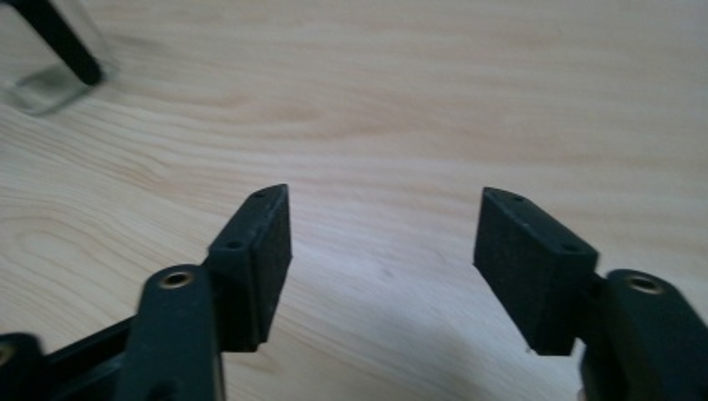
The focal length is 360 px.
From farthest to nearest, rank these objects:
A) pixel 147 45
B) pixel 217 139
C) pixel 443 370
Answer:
pixel 147 45 > pixel 217 139 > pixel 443 370

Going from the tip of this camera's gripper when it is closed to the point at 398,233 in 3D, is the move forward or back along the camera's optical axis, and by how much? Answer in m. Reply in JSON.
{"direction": "forward", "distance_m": 0.051}

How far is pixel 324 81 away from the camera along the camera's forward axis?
0.244 meters

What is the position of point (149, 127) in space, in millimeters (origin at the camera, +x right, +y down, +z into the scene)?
(-132, -48, 236)

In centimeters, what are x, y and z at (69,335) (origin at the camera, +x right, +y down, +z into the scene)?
(-11.7, 5.6, 14.9)

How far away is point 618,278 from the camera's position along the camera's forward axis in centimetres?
6.6

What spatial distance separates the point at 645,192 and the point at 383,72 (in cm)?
16.0

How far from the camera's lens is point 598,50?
228mm

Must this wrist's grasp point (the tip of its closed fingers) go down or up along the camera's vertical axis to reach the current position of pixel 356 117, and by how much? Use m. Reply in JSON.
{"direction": "up", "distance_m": 0.053}

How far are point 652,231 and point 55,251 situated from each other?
0.898 ft

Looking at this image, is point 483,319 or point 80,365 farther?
point 483,319

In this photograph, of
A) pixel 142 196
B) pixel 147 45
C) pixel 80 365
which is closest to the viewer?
pixel 80 365

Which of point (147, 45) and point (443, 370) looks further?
point (147, 45)

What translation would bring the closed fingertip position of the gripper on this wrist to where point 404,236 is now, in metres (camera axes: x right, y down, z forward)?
(0.015, 0.012, 0.050)

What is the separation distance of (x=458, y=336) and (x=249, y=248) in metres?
0.093

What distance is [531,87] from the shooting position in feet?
0.699

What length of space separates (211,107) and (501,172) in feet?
0.611

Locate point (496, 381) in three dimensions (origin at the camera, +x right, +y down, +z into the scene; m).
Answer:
(0.049, 0.061, 0.120)

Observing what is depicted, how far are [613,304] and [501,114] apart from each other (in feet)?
0.524

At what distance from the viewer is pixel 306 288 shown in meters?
0.149

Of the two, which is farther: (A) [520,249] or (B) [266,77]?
(B) [266,77]

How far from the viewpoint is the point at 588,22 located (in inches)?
9.86

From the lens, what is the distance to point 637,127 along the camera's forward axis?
183mm

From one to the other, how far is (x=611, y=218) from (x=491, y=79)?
0.111m

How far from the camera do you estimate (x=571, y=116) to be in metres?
0.194

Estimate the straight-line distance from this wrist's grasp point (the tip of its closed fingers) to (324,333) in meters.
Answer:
0.057

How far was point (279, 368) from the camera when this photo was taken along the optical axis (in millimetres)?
131
